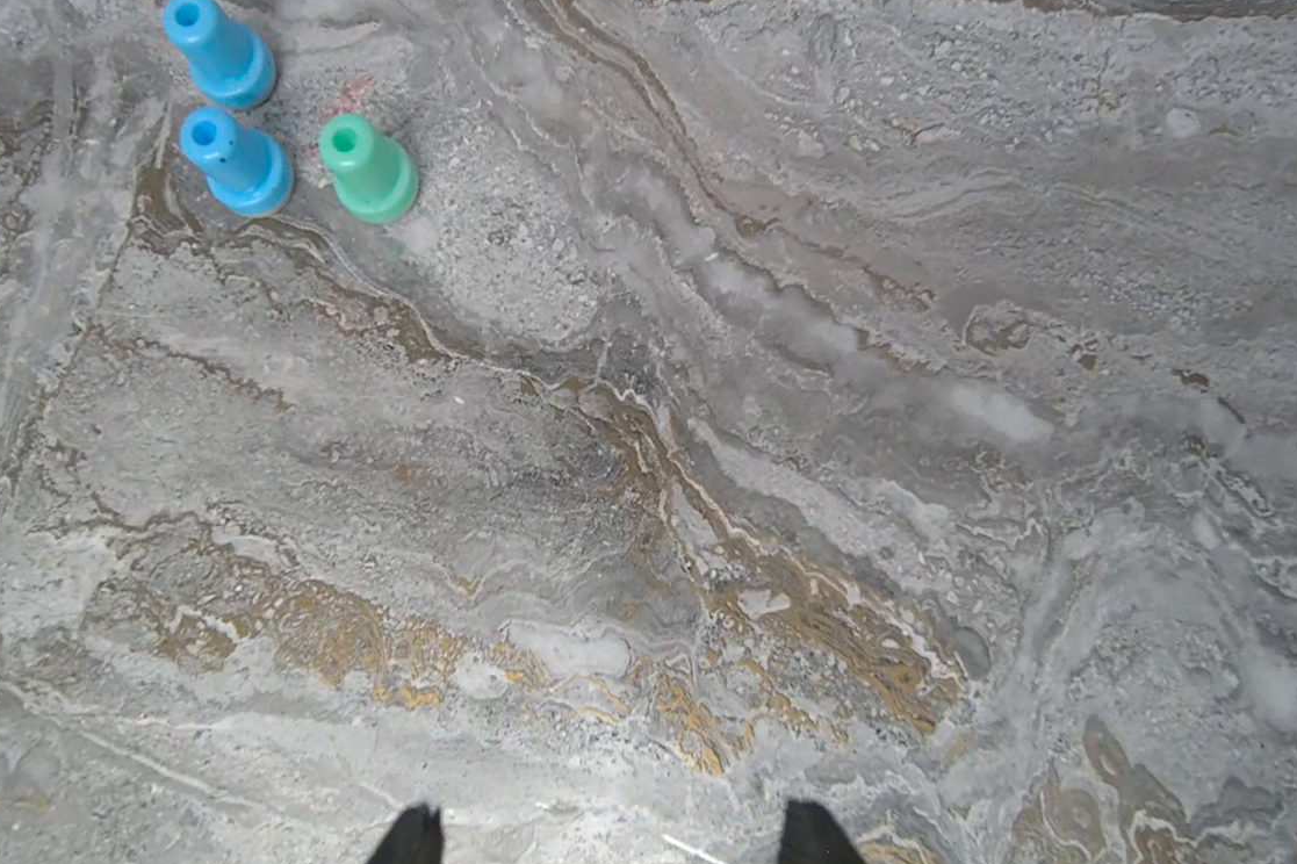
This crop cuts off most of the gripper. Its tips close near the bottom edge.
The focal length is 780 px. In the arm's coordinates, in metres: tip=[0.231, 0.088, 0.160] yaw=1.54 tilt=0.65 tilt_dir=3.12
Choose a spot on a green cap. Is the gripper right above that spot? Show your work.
Green cap: at (377, 179)
Going straight down, the gripper lands at: (626, 676)
Gap right in the image ≈ -0.077 m
Gap up in the image ≈ 0.142 m
Image right, in the arm's axes = (cos(yaw), sin(yaw)) = (cos(1.54), sin(1.54)) = (0.031, 1.000)
Image up, in the arm's axes = (-sin(yaw), cos(yaw)) = (-1.000, 0.031)
Move = gap right × image right + gap up × image up = -0.077 × (0.031, 1.000) + 0.142 × (-1.000, 0.031) = (-0.144, -0.073) m
Goal = tip + move = (0.231, 0.088) + (-0.144, -0.073) = (0.087, 0.015) m
Distance to move = √((-0.144)² + (-0.073)²) = 0.161 m
Lined up (within 0.02 m)? 0.161 ≥ 0.02, so no
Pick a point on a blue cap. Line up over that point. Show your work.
Blue cap: at (246, 170)
Going straight down, the gripper lands at: (626, 676)
Gap right in the image ≈ -0.120 m
Gap up in the image ≈ 0.145 m
Image right, in the arm's axes = (cos(yaw), sin(yaw)) = (cos(1.54), sin(1.54)) = (0.031, 1.000)
Image up, in the arm's axes = (-sin(yaw), cos(yaw)) = (-1.000, 0.031)
Move = gap right × image right + gap up × image up = -0.120 × (0.031, 1.000) + 0.145 × (-1.000, 0.031) = (-0.149, -0.116) m
Goal = tip + move = (0.231, 0.088) + (-0.149, -0.116) = (0.082, -0.028) m
Distance to move = √((-0.149)² + (-0.116)²) = 0.189 m
Already lined up (within 0.02 m)? 0.189 ≥ 0.02, so no
